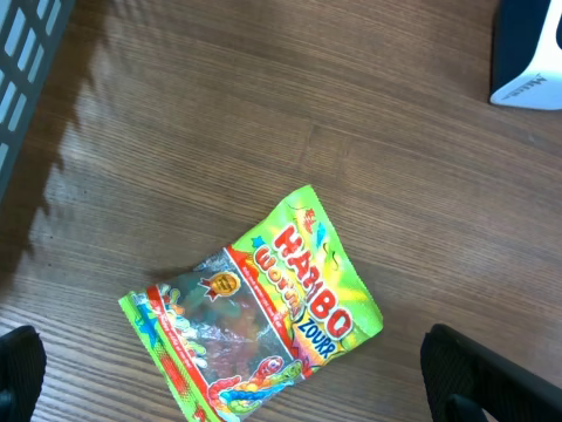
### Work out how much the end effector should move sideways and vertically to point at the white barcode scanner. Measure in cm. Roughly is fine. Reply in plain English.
25 centimeters to the right and 5 centimeters up in the gripper's own frame.

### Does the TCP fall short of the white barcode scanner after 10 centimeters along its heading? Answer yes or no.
Yes.

